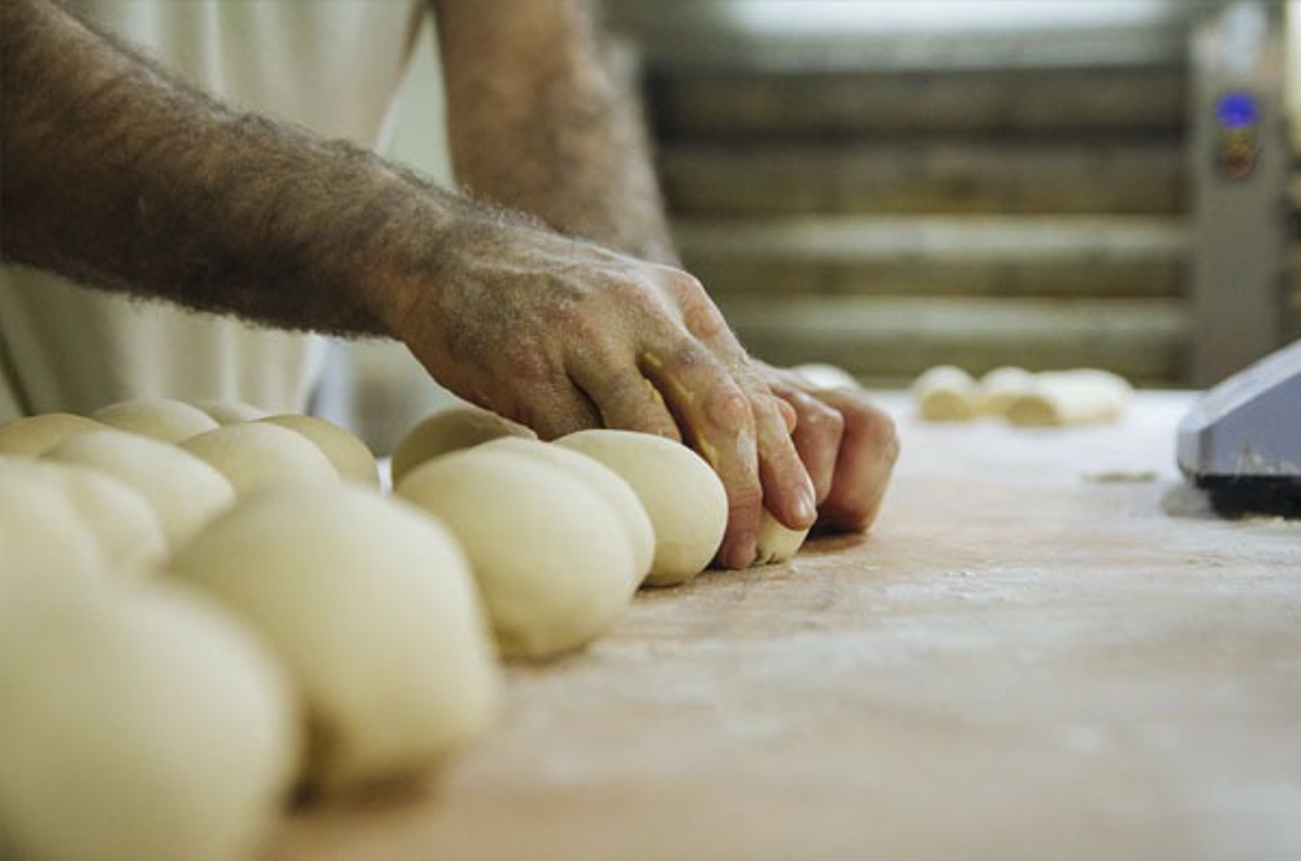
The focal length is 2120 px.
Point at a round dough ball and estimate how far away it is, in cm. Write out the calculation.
Position in the image: (358, 621)
Endpoints: (254, 499), (458, 742)
Size in the image = sqrt((458 - 254)^2 + (742 - 499)^2) = 317 px
Physical size ≈ 8.0 cm
Depth = focal length * physical size / size in the image = 2120 * 8.0 / 317 = 53.5 cm
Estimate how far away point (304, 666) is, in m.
0.523
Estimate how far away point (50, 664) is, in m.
0.490
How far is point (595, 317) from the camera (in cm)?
76.4
